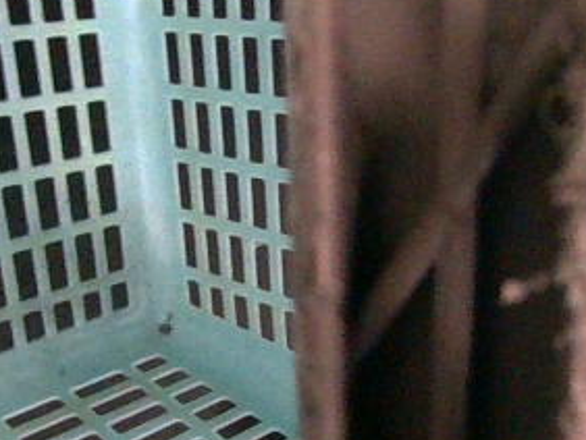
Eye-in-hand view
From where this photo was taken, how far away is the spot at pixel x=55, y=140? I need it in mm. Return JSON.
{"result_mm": 337}
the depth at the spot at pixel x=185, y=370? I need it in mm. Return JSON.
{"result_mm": 366}
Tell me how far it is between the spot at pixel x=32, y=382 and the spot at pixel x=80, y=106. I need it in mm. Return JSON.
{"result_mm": 115}
